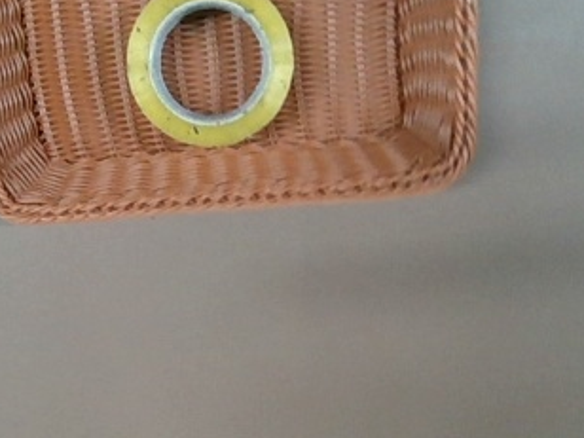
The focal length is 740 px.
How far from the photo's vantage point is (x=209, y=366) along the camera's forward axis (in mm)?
594

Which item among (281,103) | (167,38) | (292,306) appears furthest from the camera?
(292,306)

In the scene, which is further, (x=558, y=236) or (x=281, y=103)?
(x=558, y=236)

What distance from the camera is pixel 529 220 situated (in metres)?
0.591

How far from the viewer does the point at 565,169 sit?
58.6cm

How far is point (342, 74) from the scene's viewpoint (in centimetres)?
55.4

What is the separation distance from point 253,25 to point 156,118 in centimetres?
9.1

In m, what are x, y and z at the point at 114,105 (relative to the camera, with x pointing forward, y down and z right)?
(0.544, -0.085, -0.133)

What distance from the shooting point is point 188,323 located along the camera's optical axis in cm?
58.5

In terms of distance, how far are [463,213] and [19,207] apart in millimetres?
332

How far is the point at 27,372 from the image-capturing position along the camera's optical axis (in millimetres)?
583

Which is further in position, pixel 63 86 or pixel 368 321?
pixel 368 321

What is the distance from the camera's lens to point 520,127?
576 millimetres

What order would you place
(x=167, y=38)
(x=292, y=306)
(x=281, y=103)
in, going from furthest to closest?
1. (x=292, y=306)
2. (x=167, y=38)
3. (x=281, y=103)

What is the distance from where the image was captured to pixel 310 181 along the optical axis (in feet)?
1.725

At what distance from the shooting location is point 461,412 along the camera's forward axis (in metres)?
0.617

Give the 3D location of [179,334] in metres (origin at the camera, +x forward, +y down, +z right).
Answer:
(0.586, 0.094, -0.092)

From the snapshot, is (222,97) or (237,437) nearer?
(222,97)

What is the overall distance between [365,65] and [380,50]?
0.049 feet

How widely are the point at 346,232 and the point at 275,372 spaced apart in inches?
5.06

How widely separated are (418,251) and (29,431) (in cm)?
35.4

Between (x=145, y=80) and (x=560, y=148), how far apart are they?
31.5 centimetres

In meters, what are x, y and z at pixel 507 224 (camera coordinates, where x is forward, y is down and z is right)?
(0.590, 0.005, 0.164)
